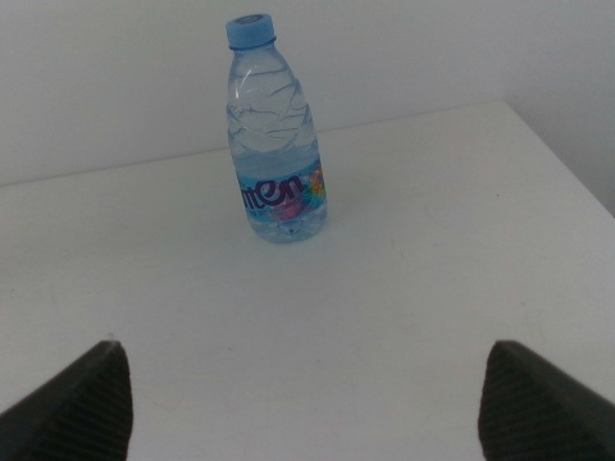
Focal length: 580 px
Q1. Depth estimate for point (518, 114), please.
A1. It's 66.3 centimetres away.

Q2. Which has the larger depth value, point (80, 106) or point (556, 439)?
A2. Point (80, 106) is further away.

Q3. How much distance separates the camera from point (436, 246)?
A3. Point (436, 246) sits about 43.1 centimetres away.

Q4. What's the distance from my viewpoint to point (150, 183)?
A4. It's about 59.9 centimetres away.

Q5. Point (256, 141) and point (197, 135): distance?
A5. 25.7 centimetres

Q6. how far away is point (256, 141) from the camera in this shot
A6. 41.0 centimetres from the camera.

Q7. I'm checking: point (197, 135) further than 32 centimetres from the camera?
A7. yes

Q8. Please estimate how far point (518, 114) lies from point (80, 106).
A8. About 48.3 centimetres, straight-line.

